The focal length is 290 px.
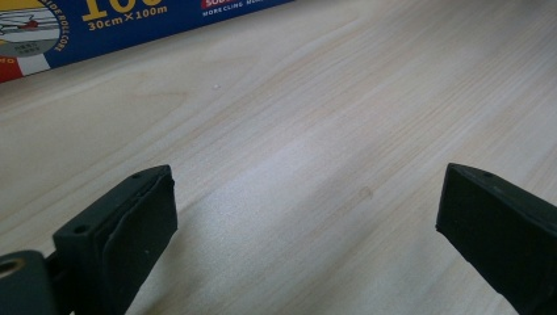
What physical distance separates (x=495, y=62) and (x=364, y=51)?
0.09 meters

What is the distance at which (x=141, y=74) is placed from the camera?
134 mm

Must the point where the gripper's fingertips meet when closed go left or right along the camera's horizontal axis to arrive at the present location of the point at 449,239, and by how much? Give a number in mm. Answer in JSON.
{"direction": "right", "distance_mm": 43}

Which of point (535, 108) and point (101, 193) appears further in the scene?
point (535, 108)

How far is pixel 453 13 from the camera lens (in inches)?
7.36

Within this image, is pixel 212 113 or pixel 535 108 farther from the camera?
pixel 535 108

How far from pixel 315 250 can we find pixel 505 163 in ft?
0.36

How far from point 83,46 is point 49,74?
0.064ft

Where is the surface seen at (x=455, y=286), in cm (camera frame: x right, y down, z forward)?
(7.0, 5.1, 11.2)

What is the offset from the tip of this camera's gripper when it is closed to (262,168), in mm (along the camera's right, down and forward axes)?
(-17, -3, 9)

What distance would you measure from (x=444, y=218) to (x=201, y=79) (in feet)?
0.38

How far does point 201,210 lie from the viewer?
112mm

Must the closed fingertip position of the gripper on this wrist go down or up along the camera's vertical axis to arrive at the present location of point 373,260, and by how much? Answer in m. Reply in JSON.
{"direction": "down", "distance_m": 0.033}

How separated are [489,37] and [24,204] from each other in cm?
26.0

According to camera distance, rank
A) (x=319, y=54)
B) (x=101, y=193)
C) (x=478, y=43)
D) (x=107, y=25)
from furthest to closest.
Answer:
(x=478, y=43), (x=319, y=54), (x=107, y=25), (x=101, y=193)

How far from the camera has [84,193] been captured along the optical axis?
10.8 centimetres

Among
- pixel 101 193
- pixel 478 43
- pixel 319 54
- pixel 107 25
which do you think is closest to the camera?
pixel 101 193

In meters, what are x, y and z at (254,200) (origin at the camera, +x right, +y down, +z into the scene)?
(-0.010, 0.017, 0.116)

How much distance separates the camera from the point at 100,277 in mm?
56

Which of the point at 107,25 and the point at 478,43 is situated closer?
the point at 107,25

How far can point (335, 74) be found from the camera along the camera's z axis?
0.15 m

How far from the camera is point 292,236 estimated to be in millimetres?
112

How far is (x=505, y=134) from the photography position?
150 mm

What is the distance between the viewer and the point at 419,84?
0.512 ft

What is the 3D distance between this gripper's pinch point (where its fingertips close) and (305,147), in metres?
0.02

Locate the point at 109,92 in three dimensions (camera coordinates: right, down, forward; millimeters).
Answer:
(-76, -30, 128)

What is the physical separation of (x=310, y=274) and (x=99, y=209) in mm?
76
